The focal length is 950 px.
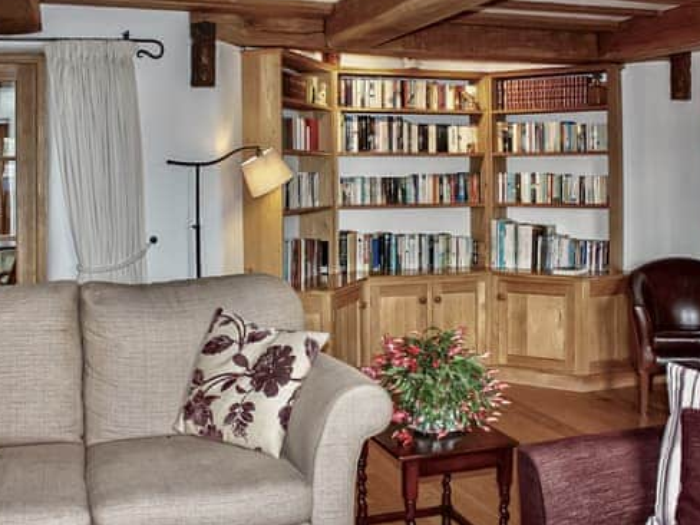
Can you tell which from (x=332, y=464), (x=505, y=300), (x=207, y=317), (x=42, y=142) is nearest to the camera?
(x=332, y=464)

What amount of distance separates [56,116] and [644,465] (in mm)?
3558

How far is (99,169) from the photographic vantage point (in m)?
4.90

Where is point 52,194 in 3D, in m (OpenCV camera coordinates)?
(-1.58, -0.36, 5.03)

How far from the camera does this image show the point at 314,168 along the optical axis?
6.00m

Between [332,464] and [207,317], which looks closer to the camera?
[332,464]

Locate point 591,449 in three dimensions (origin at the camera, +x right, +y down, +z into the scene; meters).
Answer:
(0.62, 0.48, 2.46)

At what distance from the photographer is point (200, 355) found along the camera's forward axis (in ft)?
10.8

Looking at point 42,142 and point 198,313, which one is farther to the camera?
point 42,142

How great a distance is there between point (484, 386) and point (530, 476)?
63 cm

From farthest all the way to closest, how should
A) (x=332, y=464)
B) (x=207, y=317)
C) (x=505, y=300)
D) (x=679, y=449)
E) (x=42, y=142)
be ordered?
(x=505, y=300), (x=42, y=142), (x=207, y=317), (x=332, y=464), (x=679, y=449)

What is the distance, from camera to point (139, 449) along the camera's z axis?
307cm

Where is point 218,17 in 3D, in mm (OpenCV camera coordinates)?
(-707, -1317, 5134)

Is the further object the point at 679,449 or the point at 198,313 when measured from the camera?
the point at 198,313

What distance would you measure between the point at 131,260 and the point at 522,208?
2.91 m

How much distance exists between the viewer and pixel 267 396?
309 cm

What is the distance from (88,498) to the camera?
2.70m

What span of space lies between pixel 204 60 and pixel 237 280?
1917 mm

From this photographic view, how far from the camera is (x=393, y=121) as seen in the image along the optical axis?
20.4 ft

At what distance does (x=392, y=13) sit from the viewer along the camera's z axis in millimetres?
4374

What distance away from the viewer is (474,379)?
9.80 feet

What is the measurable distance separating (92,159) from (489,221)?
2765 millimetres

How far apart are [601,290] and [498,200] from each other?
0.93m
